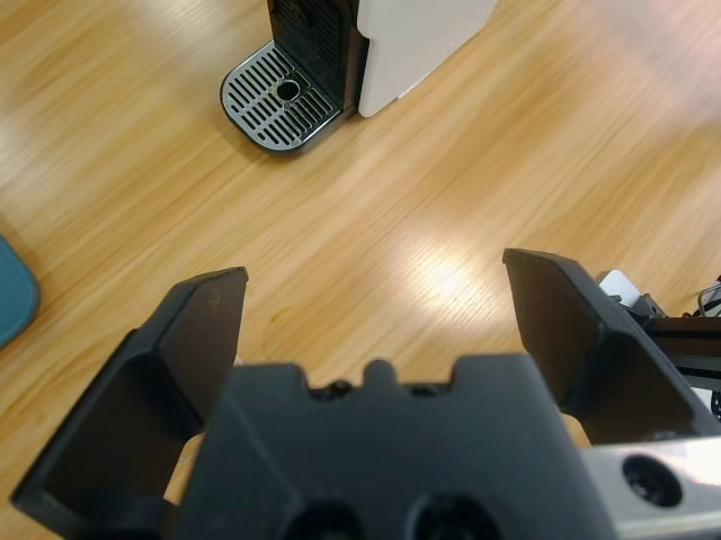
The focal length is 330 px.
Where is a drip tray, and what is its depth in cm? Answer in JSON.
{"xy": [272, 100], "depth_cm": 27.5}
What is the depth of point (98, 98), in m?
0.277
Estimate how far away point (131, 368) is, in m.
0.070
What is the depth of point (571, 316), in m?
0.084
